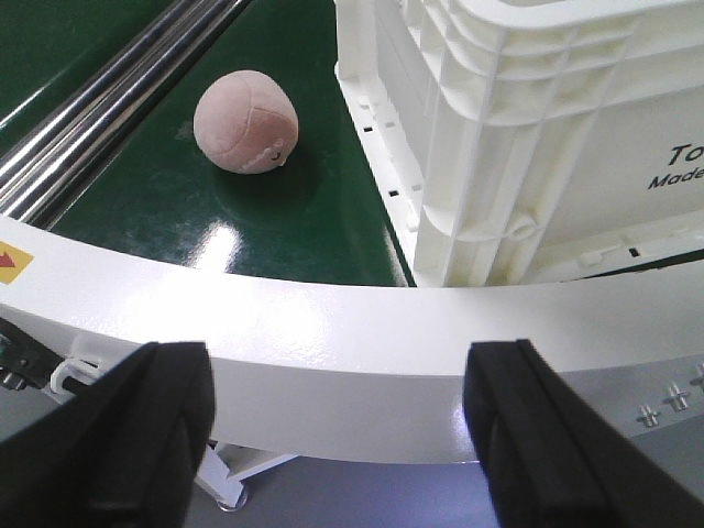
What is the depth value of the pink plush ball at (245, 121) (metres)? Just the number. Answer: 0.412
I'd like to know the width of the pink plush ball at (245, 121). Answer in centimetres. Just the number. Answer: 8.2
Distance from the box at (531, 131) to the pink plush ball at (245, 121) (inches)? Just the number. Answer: 8.9
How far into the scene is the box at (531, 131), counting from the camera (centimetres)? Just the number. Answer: 25.5
